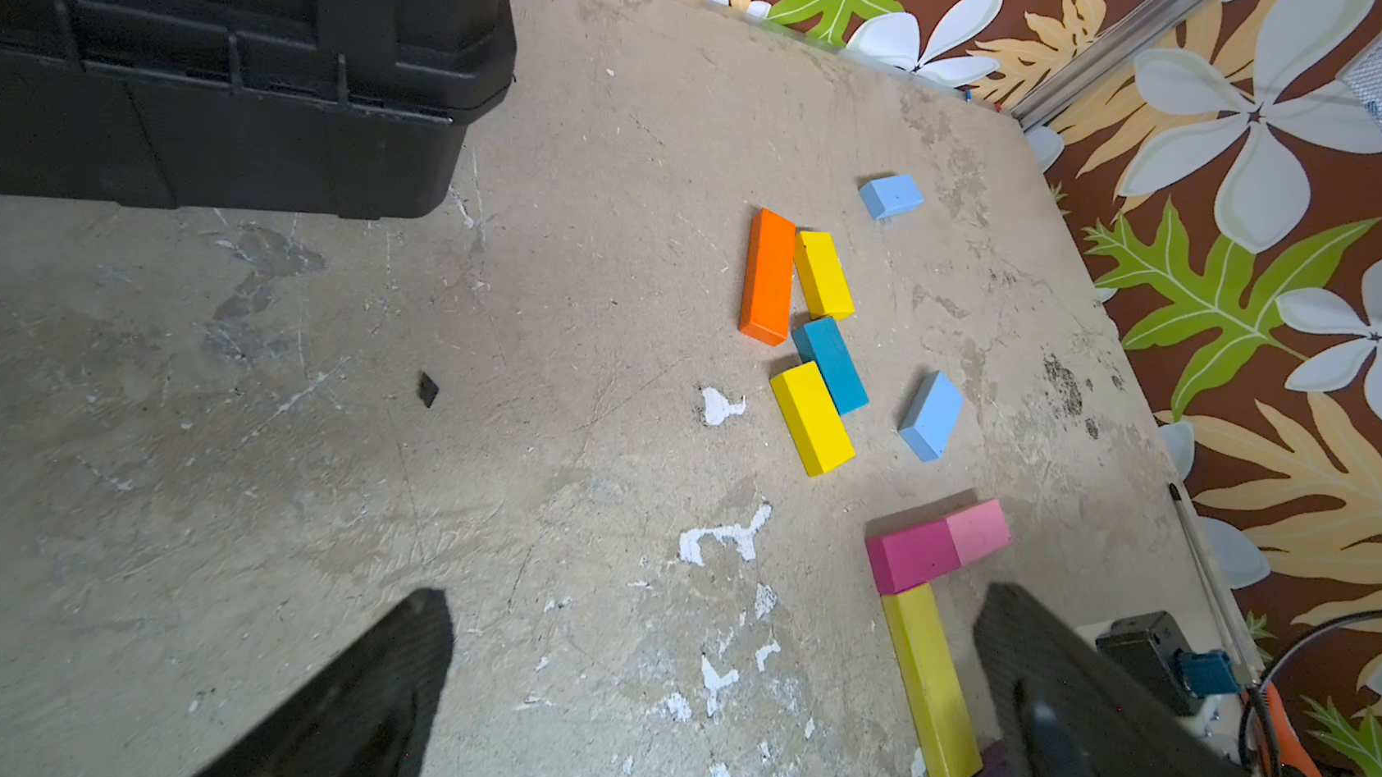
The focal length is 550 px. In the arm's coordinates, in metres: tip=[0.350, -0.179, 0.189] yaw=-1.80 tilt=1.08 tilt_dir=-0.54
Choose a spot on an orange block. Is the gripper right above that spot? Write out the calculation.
Orange block: at (769, 258)
Where the gripper would land: (510, 638)
Gap right in the image ≈ 0.125 m
Gap up in the image ≈ 0.207 m
Image right, in the arm's axes = (cos(yaw), sin(yaw)) = (cos(-1.80), sin(-1.80)) = (-0.227, -0.974)
Image up, in the arm's axes = (-sin(yaw), cos(yaw)) = (0.974, -0.227)
Move = gap right · image right + gap up · image up = 0.125 · (-0.227, -0.974) + 0.207 · (0.974, -0.227) = (0.173, -0.169) m
Goal = tip + move = (0.350, -0.179) + (0.173, -0.169) = (0.523, -0.348) m
Distance to move = √(0.173² + (-0.169)²) = 0.242 m
Lined up (within 0.02 m)? 0.242 ≥ 0.02, so no
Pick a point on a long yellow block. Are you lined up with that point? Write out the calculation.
Long yellow block: at (945, 733)
Where the gripper would land: (510, 638)
Gap right in the image ≈ 0.232 m
Gap up in the image ≈ -0.041 m
Image right, in the arm's axes = (cos(yaw), sin(yaw)) = (cos(-1.80), sin(-1.80)) = (-0.227, -0.974)
Image up, in the arm's axes = (-sin(yaw), cos(yaw)) = (0.974, -0.227)
Move = gap right · image right + gap up · image up = 0.232 · (-0.227, -0.974) + (-0.041) · (0.974, -0.227) = (-0.093, -0.217) m
Goal = tip + move = (0.350, -0.179) + (-0.093, -0.217) = (0.257, -0.396) m
Distance to move = √((-0.093)² + (-0.217)²) = 0.236 m
Lined up (within 0.02 m)? 0.236 ≥ 0.02, so no
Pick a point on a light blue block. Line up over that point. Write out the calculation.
Light blue block: at (939, 402)
Where the gripper would land: (510, 638)
Gap right in the image ≈ 0.270 m
Gap up in the image ≈ 0.140 m
Image right, in the arm's axes = (cos(yaw), sin(yaw)) = (cos(-1.80), sin(-1.80)) = (-0.227, -0.974)
Image up, in the arm's axes = (-sin(yaw), cos(yaw)) = (0.974, -0.227)
Move = gap right · image right + gap up · image up = 0.270 · (-0.227, -0.974) + 0.140 · (0.974, -0.227) = (0.075, -0.295) m
Goal = tip + move = (0.350, -0.179) + (0.075, -0.295) = (0.425, -0.474) m
Distance to move = √(0.075² + (-0.295)²) = 0.304 m
Lined up to begin with (within 0.02 m)? 0.304 ≥ 0.02, so no
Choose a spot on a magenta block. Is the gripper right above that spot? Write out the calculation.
Magenta block: at (912, 555)
Where the gripper would land: (510, 638)
Gap right in the image ≈ 0.223 m
Gap up in the image ≈ 0.041 m
Image right, in the arm's axes = (cos(yaw), sin(yaw)) = (cos(-1.80), sin(-1.80)) = (-0.227, -0.974)
Image up, in the arm's axes = (-sin(yaw), cos(yaw)) = (0.974, -0.227)
Move = gap right · image right + gap up · image up = 0.223 · (-0.227, -0.974) + 0.041 · (0.974, -0.227) = (-0.011, -0.227) m
Goal = tip + move = (0.350, -0.179) + (-0.011, -0.227) = (0.339, -0.406) m
Distance to move = √((-0.011)² + (-0.227)²) = 0.227 m
Lined up (within 0.02 m)? 0.227 ≥ 0.02, so no
